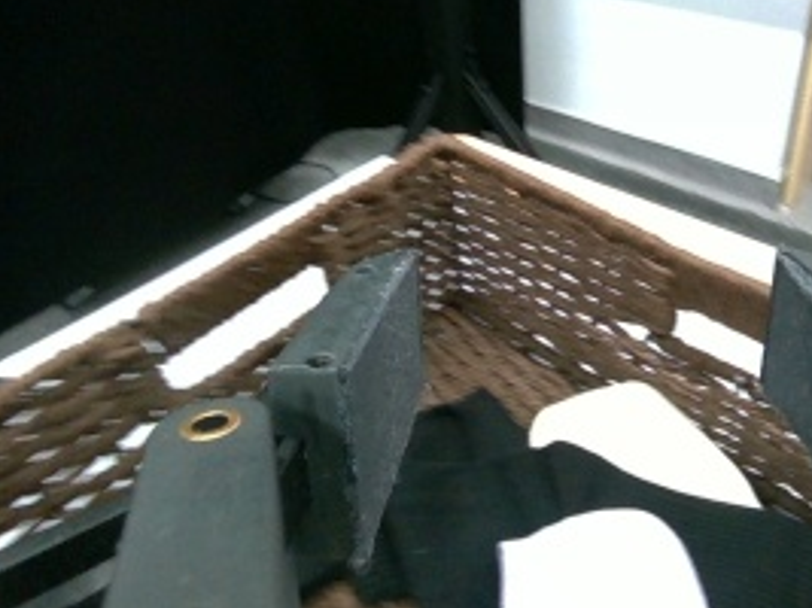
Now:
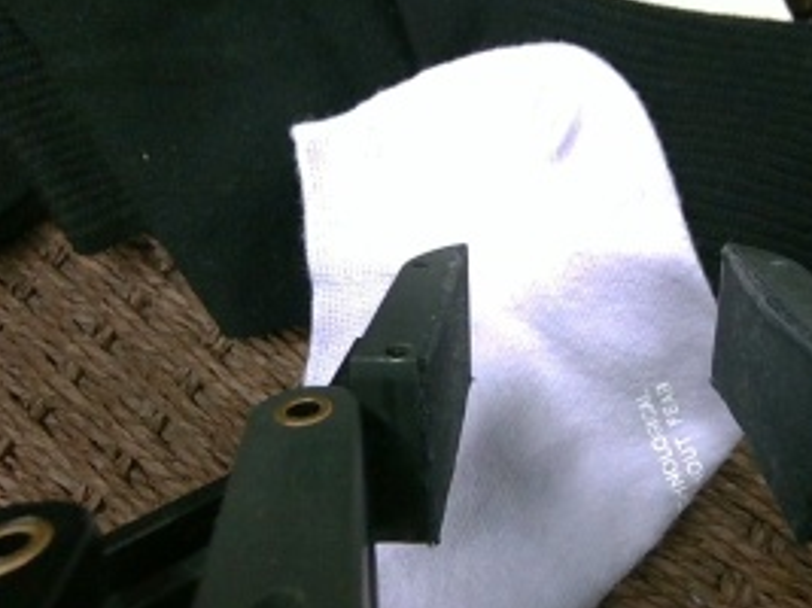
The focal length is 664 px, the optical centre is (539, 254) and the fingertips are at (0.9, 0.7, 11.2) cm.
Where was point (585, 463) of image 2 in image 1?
out of view
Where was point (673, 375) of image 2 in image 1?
out of view
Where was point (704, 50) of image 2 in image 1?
[712, 520]
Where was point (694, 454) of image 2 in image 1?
out of view
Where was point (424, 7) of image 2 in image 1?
[570, 484]
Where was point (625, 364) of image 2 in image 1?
out of view
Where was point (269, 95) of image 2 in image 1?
[486, 523]
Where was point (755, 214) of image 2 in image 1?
out of view
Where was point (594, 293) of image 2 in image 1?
out of view
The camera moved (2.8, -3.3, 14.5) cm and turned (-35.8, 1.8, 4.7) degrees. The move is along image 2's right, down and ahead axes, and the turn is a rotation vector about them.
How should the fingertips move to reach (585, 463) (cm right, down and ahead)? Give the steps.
Match in image 1: out of view, so can't triangulate
Depth: about 12.2 cm
Right of the camera = (x - centre x) * depth / focal length = (585 - 539) * 12.2 / 664 = 0.8 cm
Down from the camera = (y - centre y) * depth / focal length = (463 - 254) * 12.2 / 664 = 3.8 cm
From the fingertips = (right, down, depth) - fingertips = (0.8, 3.8, 12.2) - (0.9, 0.7, 11.2) = (-0.1, 3.1, 1.0) cm
Would closing now pinch that exact spot? no
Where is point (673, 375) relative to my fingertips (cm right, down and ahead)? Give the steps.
Match in image 1: out of view, so can't triangulate
Depth: about 11.5 cm
Right of the camera = (x - centre x) * depth / focal length = (673 - 539) * 11.5 / 664 = 2.3 cm
Down from the camera = (y - centre y) * depth / focal length = (375 - 254) * 11.5 / 664 = 2.1 cm
From the fingertips = (right, down, depth) - fingertips = (2.3, 2.1, 11.5) - (0.9, 0.7, 11.2) = (1.4, 1.4, 0.3) cm
Would closing now pinch that exact spot? maybe
